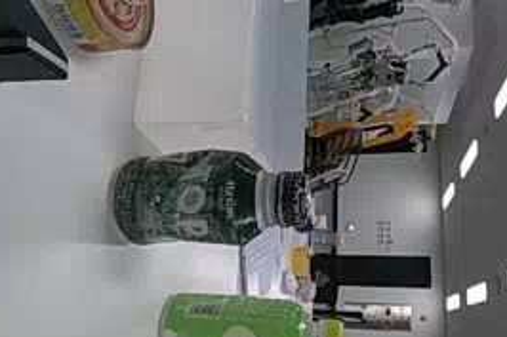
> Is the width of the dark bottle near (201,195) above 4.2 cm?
yes
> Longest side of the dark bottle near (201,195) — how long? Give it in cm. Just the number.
13.7
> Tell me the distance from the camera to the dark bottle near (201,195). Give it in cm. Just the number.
26.9
